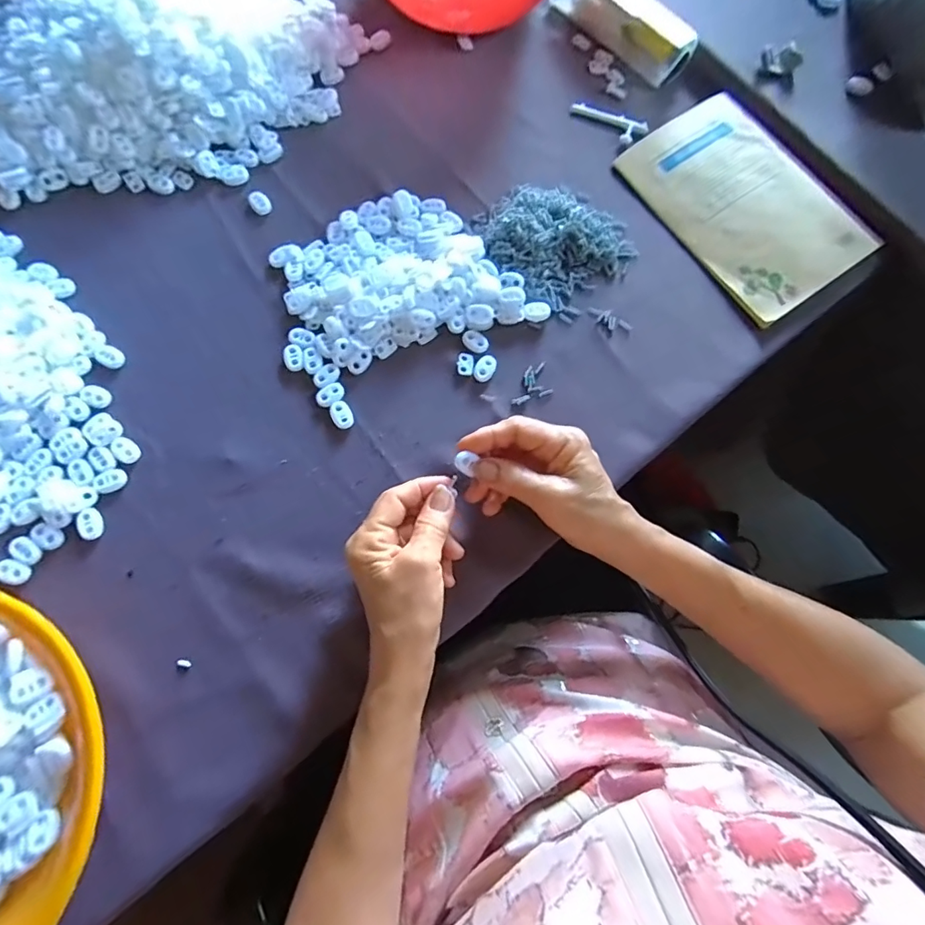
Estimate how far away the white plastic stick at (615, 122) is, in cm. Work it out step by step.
Edges: (569, 110), (646, 135)
Actual span ≈ 7.8 cm
Apparent span = √((646 − 569)² + (135 − 110)²) = 81 px
Focal length ≈ 490 px
Depth = focal length × actual span ÷ apparent span = 490 × 7.8 ÷ 81 = 47.2 cm
